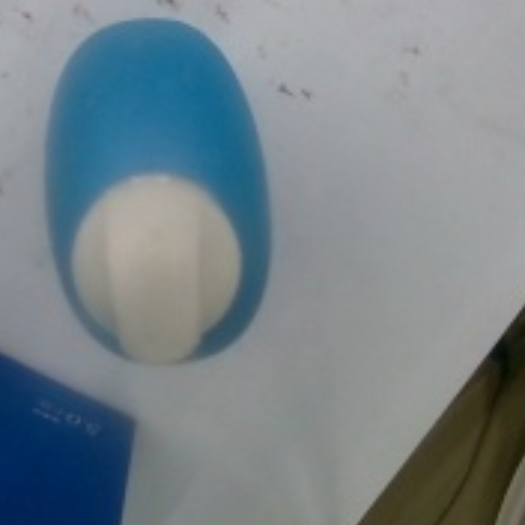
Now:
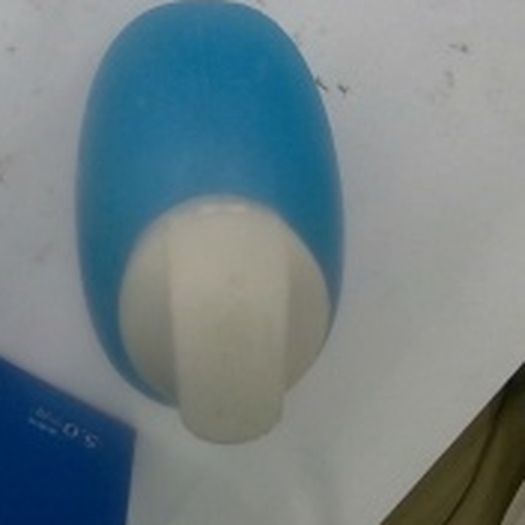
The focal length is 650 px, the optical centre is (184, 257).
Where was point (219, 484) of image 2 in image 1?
[217, 470]
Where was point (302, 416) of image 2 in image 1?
[291, 401]
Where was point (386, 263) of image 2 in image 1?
[359, 253]
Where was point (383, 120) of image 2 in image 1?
[346, 121]
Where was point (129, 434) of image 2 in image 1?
[129, 424]
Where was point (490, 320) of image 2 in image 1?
[462, 302]
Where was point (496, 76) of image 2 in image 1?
[448, 74]
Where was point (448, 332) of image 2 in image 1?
[423, 315]
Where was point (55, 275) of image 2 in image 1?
[54, 278]
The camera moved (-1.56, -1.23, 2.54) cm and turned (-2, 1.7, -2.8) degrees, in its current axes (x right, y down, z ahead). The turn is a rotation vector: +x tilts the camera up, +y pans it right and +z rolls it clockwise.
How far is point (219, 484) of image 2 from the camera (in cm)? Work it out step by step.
Same point in image 1: (217, 470)
Lens distortion: small
Without the rotation = (217, 470) rotated by (2, -1.7, 2.8) degrees = (188, 446)
Disparity in y = 446 − 484 = -38 px
Pixels from centre = 446 − 257 = 189 px
Depth = (focal length × move down − pixels from centre × move ahead) / disparity = (650 × (-1.23) − 189 × 2.54) / (-38) = (-799.5 − 480.06) / (-38) = -1279.56 / (-38) = 33.7 cm
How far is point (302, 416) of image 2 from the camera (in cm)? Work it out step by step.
Same point in image 1: (291, 401)
Lens distortion: small
Without the rotation = (291, 401) rotated by (2, -1.7, 2.8) degrees = (264, 381)
Disparity in x = 264 − 302 = -38 px
Pixels from centre = 264 − 184 = 80 px
Depth = (focal length × move right − pixels from centre × move ahead) / disparity = (650 × (-1.56) − 80 × 2.54) / (-38) = (-1014 − 203.2) / (-38) = -1217.2 / (-38) = 32.0 cm
